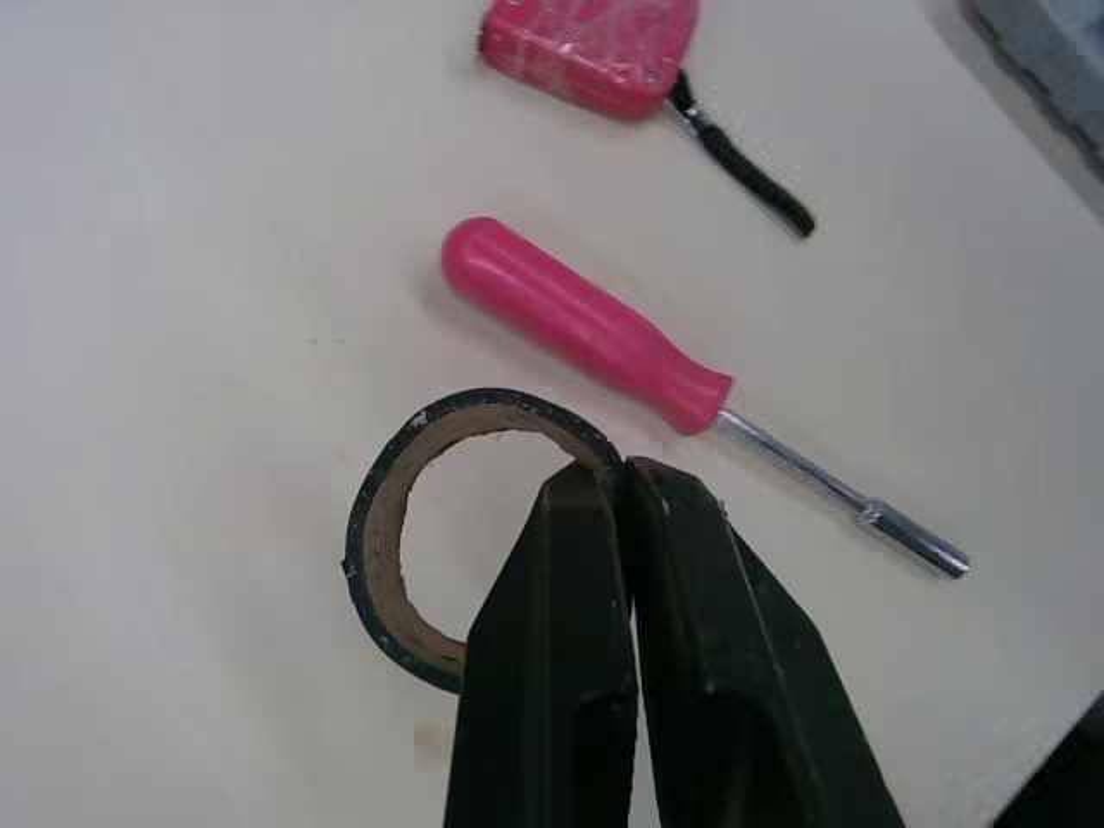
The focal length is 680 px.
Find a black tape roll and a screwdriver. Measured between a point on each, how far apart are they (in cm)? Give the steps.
Black tape roll: at (420, 647), depth ≈ 8.7 cm
Screwdriver: at (492, 266), depth ≈ 17.3 cm
Difference across the image ≈ 6.8 cm
Depth difference = 17.3 - 8.7 = 8.6 cm
Distance = √(difference across the image² + depth difference²) = √(6.8² + 8.6²) = 11.0 cm
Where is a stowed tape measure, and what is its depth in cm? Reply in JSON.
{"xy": [608, 56], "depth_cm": 19.5}
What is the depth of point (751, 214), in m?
0.216
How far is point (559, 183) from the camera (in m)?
0.206
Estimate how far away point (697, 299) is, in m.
0.207
